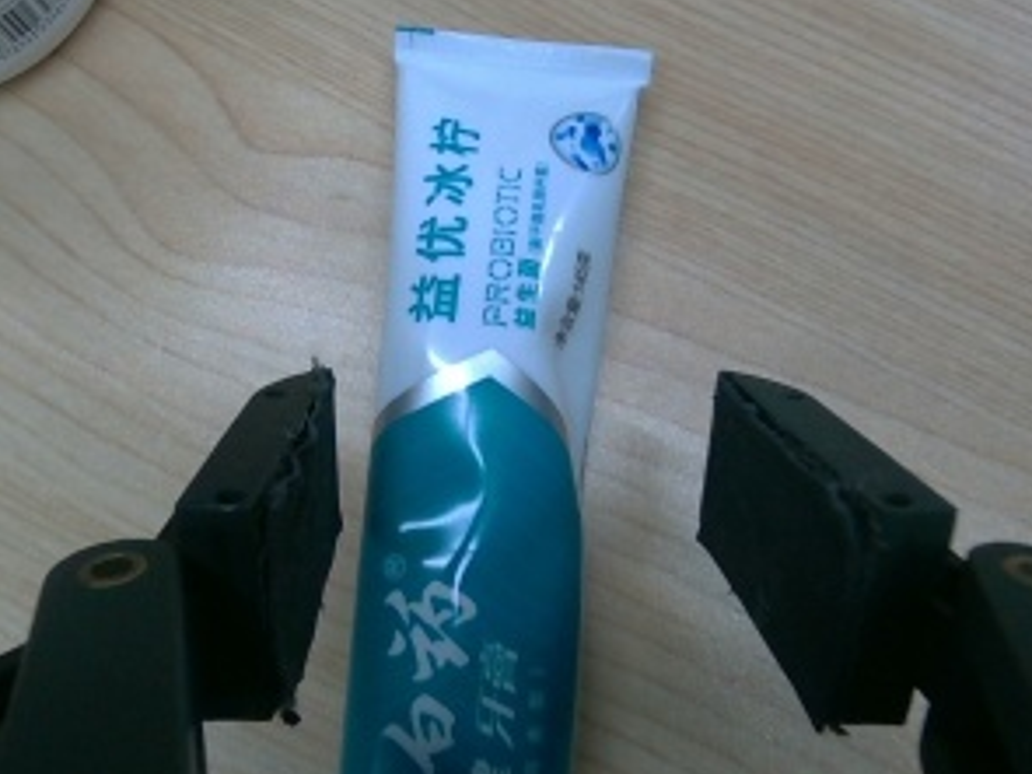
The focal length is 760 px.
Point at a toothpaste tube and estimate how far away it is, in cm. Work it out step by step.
Location: (516, 106)
Opposite edges: (382, 412), (584, 428)
Apparent size = √((584 - 382)² + (428 - 412)²) = 203 px
Physical size ≈ 3.2 cm
Distance from the camera = focal length × physical size / apparent size = 760 × 3.2 / 203 = 12.0 cm
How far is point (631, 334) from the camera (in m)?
0.13
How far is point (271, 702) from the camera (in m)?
0.07
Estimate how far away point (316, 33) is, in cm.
14.8
